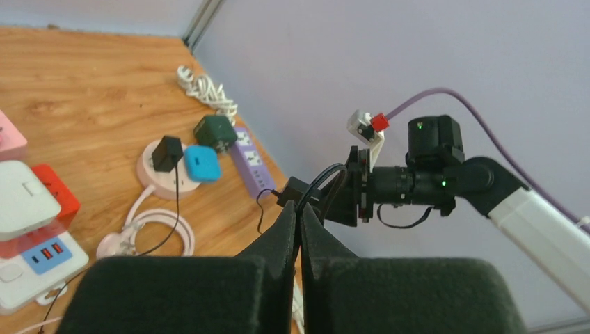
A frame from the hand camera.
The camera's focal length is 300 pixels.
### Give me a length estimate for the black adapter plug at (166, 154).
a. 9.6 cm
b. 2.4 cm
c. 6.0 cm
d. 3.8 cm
c. 6.0 cm

